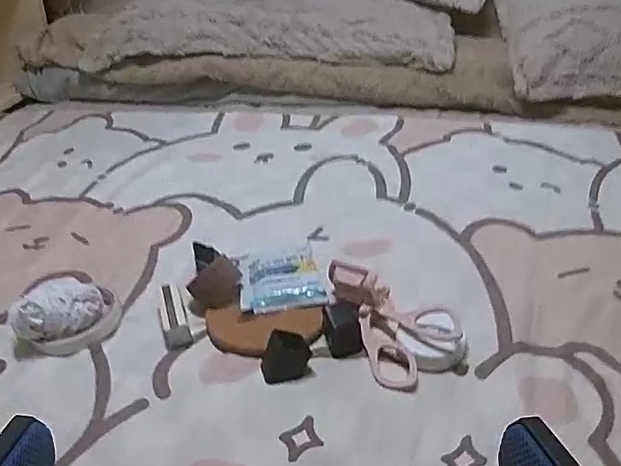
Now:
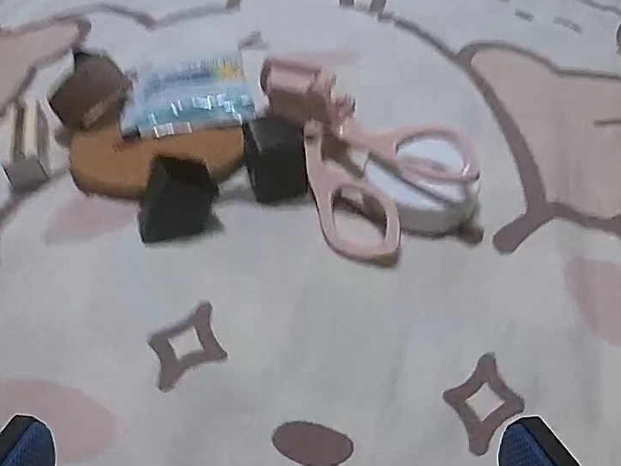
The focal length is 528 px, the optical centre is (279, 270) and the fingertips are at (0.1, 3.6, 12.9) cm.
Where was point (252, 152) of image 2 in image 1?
[328, 326]
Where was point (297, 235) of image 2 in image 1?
[358, 376]
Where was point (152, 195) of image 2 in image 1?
[270, 355]
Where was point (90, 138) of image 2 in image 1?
[219, 313]
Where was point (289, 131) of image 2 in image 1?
[349, 310]
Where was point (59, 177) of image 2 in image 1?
[200, 338]
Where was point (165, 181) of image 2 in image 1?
[278, 347]
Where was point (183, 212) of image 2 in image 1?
[291, 365]
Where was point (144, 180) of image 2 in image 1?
[264, 345]
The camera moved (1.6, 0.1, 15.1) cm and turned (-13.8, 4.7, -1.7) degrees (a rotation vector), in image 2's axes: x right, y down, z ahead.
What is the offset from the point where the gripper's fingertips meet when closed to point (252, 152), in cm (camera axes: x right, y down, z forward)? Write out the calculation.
In image 1: (328, 326)
Lens distortion: too large to triangulate
Depth ≈ 21.8 cm
Right of the camera ≈ -1.2 cm
Down from the camera ≈ -5.0 cm
From the fingertips = (right, down, depth) − fingertips = (-1.2, -5.0, 21.8) − (0.1, 3.6, 12.9) = (-1.3, -8.6, 8.9) cm
Would closing now pinch that exact spot? no
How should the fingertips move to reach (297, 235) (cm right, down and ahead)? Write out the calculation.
In image 1: (358, 376)
Lens distortion: too large to triangulate
Depth ≈ 20.9 cm
Right of the camera = (x − centre x) × depth ÷ focal length = (297 − 279) × 20.9 ÷ 528 = 0.7 cm
Down from the camera = (y − centre y) × depth ÷ focal length = (235 − 270) × 20.9 ÷ 528 = -1.4 cm
From the fingertips = (right, down, depth) − fingertips = (0.7, -1.4, 20.9) − (0.1, 3.6, 12.9) = (0.6, -5.0, 8.0) cm
Would closing now pinch that exact spot? no
